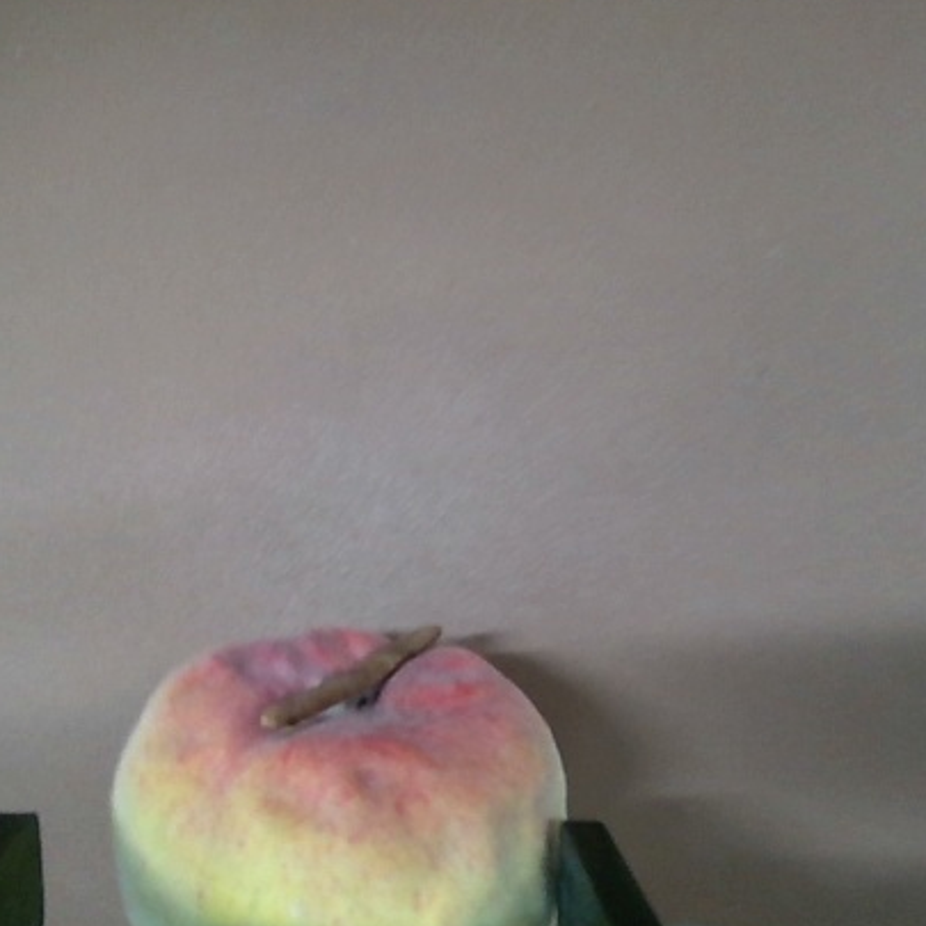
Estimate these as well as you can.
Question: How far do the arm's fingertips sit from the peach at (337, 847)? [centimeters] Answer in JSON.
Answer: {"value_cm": 3.4}

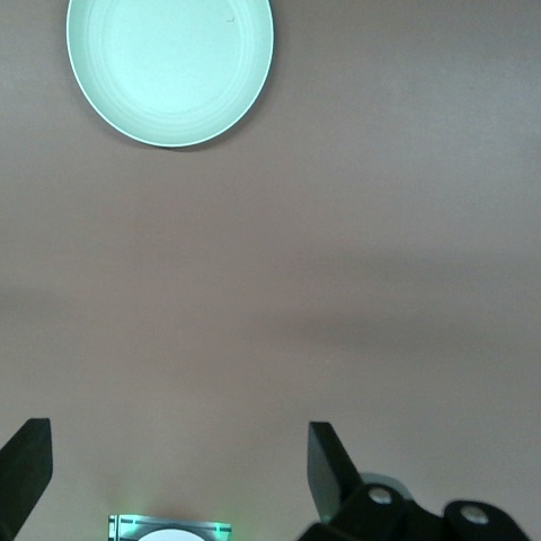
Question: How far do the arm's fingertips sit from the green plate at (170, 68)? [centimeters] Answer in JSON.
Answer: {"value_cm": 44.7}

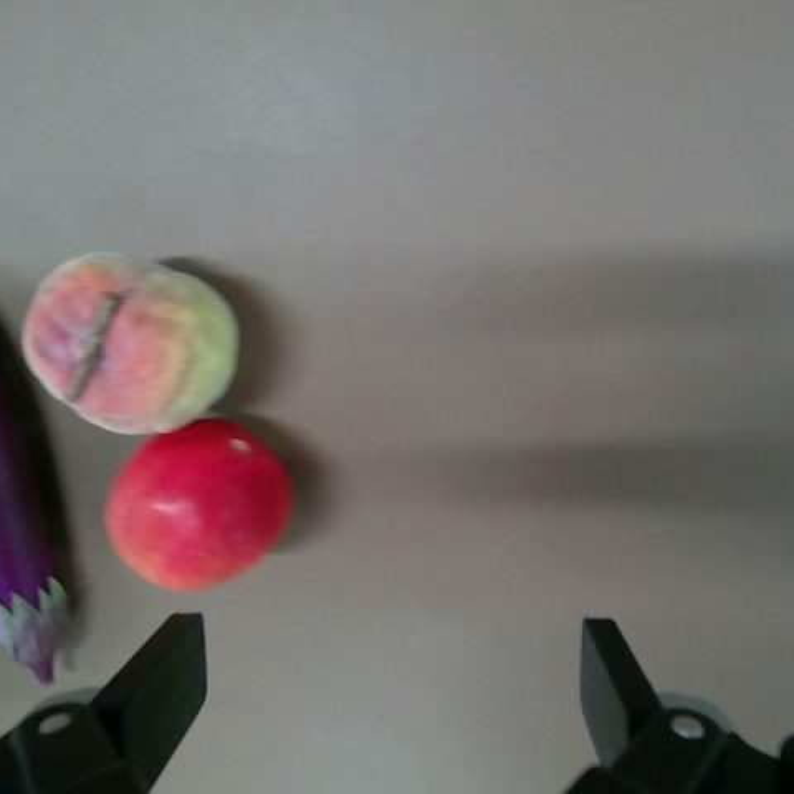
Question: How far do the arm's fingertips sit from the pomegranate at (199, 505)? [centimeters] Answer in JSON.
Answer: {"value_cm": 14.1}

